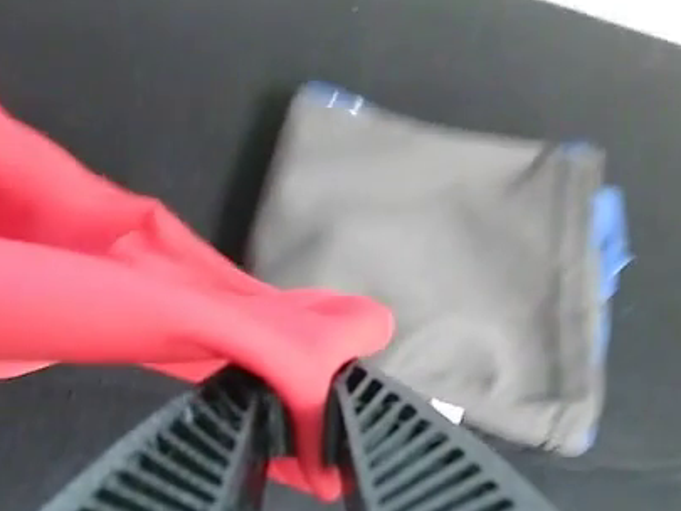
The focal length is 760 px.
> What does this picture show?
A ribbed gripper holds a red cloth above a dark surface where a folded grey and blue fabric item is lying.
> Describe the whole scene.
A gripper with dark, ribbed jaws is pinching a bright red piece of cloth that stretches off to the left. Behind it, a folded grey fabric item with blue showing at its edges lies on a dark surface. A patch of white is visible in the top right corner.
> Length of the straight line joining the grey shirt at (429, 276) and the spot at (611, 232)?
12.3 cm.
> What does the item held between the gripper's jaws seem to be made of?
It seems to be made of soft, thin fabric.
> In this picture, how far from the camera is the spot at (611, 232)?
42.6 cm.
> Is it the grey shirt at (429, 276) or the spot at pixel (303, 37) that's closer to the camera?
The grey shirt at (429, 276).
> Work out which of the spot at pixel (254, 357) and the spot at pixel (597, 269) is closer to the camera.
The spot at pixel (254, 357).
